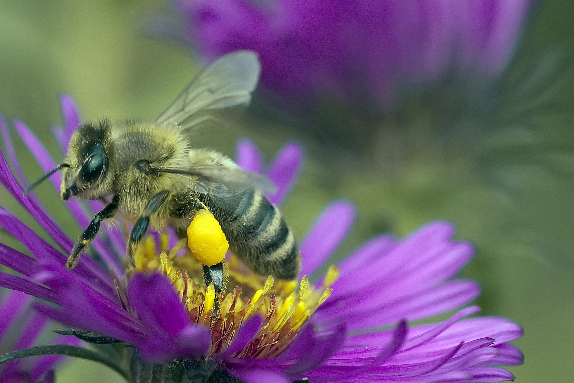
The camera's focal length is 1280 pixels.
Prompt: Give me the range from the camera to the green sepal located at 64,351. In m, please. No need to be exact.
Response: 0.06 meters.

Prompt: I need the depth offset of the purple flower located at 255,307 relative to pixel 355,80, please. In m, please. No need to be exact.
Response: -0.02 meters.

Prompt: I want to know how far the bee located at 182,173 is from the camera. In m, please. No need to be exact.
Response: 0.07 meters.

